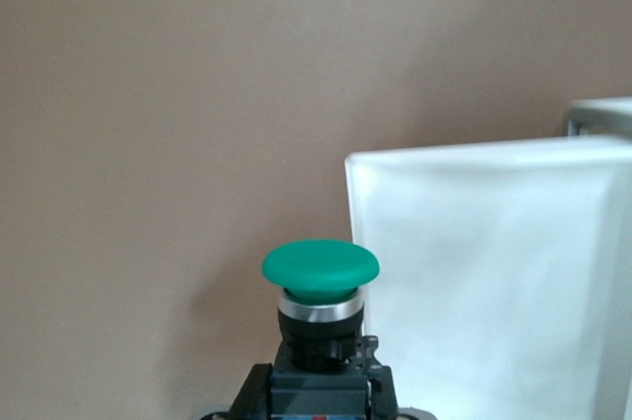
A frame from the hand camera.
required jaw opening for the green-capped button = 38 millimetres
